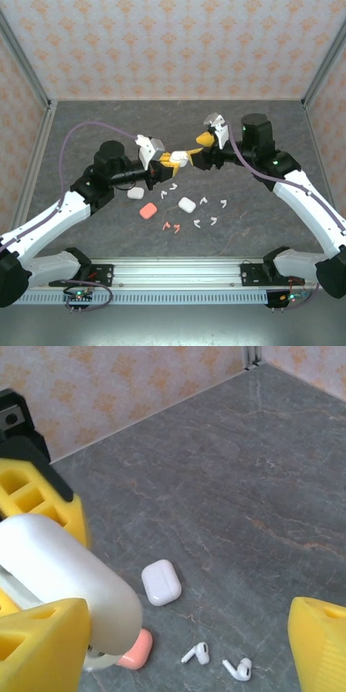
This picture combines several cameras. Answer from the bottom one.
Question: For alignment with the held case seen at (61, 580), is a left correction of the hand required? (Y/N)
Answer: Y

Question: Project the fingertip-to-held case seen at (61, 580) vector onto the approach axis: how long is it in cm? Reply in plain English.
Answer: Roughly 0.9 cm.

